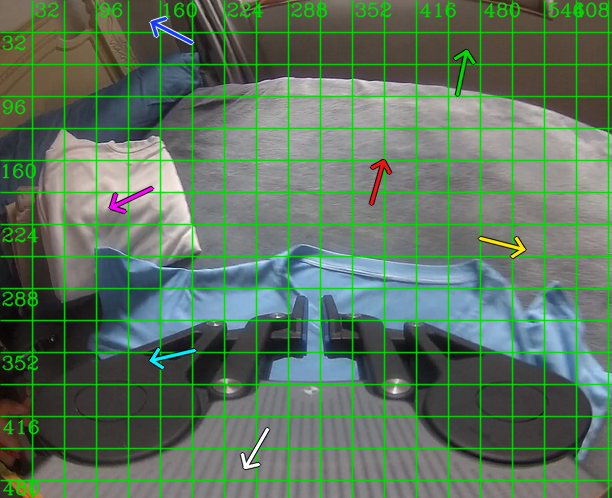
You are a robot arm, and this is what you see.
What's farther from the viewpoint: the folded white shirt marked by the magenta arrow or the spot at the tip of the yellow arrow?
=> The folded white shirt marked by the magenta arrow
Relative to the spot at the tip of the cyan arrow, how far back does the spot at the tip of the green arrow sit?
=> 75.1 cm
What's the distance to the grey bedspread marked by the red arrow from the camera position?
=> 37.3 cm
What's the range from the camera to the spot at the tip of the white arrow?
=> 3.6 cm
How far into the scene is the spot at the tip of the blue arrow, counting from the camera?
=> 86.2 cm
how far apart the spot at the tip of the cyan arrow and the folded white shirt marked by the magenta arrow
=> 38.0 cm
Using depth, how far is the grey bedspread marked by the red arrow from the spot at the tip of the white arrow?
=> 38.4 cm
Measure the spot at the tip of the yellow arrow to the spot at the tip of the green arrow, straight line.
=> 101.1 cm
